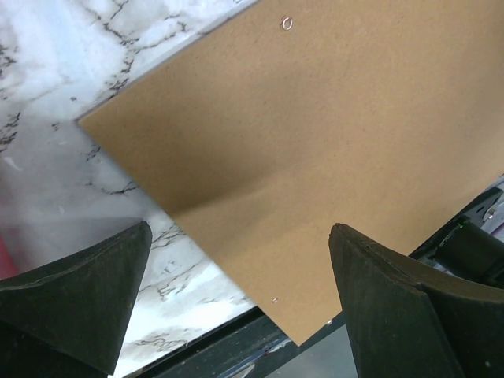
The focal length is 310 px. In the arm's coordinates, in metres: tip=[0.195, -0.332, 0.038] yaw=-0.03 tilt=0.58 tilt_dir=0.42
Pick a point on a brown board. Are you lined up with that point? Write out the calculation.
Brown board: pixel (357, 117)
Where the gripper would land: (218, 204)
Offset right in the picture ≈ 0.093 m
Offset up in the picture ≈ 0.031 m
Picture right, in the arm's axes = (cos(yaw), sin(yaw)) = (cos(-0.03), sin(-0.03)) = (1.000, -0.030)
Picture up, in the arm's axes = (-sin(yaw), cos(yaw)) = (0.030, 1.000)
Move = offset right × picture right + offset up × picture up = 0.093 × (1.000, -0.030) + 0.031 × (0.030, 1.000) = (0.094, 0.028) m
Goal = tip + move = (0.195, -0.332) + (0.094, 0.028) = (0.289, -0.304) m
Distance to move = √(0.094² + 0.028²) = 0.098 m
Lined up (within 0.02 m)? 0.098 ≥ 0.02, so no
